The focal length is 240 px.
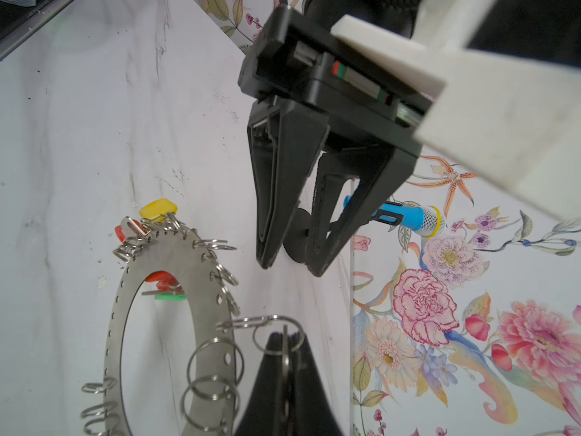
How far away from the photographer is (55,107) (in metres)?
0.276

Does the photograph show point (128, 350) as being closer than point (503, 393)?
Yes

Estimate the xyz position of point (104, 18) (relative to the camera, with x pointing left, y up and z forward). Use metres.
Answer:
(0.273, 0.274, 0.339)

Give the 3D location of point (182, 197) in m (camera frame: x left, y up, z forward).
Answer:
(0.166, 0.030, 0.367)

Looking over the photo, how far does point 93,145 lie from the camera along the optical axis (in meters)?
0.296

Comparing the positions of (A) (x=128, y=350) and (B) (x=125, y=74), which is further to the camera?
(B) (x=125, y=74)

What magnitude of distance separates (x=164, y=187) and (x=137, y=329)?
0.577ft

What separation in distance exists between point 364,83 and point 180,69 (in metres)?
0.431

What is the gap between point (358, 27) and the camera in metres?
0.084

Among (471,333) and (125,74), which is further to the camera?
(471,333)

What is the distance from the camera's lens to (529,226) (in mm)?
502

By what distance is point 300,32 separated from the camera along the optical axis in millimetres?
91

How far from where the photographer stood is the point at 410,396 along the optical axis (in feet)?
1.735

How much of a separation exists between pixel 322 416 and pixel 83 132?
0.379m

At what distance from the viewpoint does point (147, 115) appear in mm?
355

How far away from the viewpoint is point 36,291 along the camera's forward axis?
0.237 metres

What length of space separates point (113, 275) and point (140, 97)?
9.53 inches

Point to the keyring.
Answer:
(179, 249)
